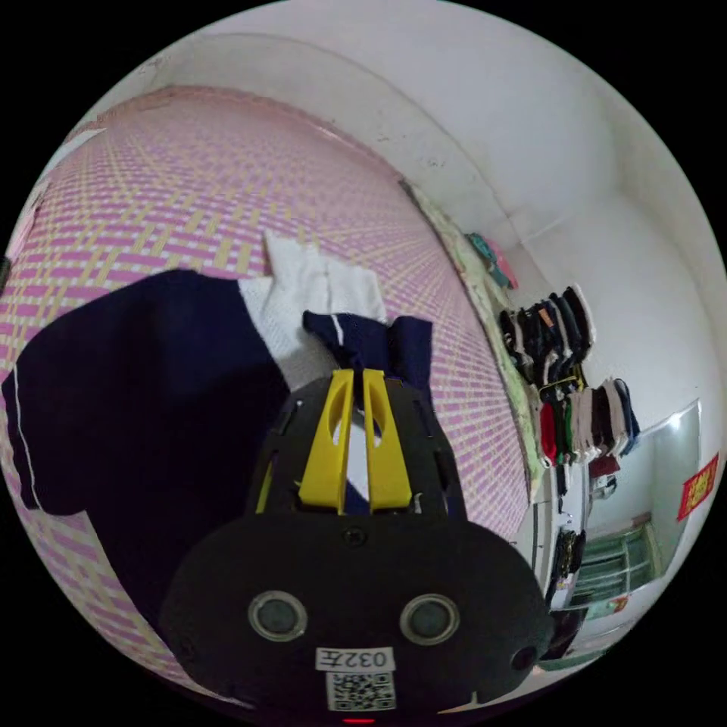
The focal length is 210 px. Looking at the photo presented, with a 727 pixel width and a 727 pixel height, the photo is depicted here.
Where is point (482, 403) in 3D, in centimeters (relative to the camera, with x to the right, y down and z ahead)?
(31.3, 8.5, 51.9)

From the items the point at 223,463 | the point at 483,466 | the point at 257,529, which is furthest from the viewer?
the point at 483,466

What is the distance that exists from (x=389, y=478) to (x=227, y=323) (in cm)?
19.3

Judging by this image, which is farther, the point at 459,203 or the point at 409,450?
the point at 459,203

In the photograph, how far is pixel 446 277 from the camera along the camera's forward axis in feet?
2.49

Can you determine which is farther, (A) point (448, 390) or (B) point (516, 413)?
(B) point (516, 413)

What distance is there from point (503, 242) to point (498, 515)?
8.078 feet

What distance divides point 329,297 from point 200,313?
16.2cm

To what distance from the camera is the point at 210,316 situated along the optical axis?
0.539 ft

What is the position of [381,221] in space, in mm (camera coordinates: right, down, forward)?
(49, -464, 569)

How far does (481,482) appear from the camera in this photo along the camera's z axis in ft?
1.26

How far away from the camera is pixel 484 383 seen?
0.58 m

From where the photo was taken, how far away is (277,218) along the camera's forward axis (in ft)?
0.94

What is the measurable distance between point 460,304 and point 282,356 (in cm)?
71.8

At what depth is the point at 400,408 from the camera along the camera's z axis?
9.6 cm

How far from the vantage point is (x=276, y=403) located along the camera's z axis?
0.18 metres

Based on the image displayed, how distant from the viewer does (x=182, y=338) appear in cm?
14.1

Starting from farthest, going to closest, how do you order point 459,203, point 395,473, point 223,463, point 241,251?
point 459,203
point 241,251
point 223,463
point 395,473

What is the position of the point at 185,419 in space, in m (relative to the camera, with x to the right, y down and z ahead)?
(-0.137, 0.036, 0.127)

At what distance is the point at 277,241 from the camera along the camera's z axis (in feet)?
0.82

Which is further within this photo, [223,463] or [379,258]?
[379,258]

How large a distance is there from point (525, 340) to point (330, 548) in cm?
103.7

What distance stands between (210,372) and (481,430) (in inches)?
20.79
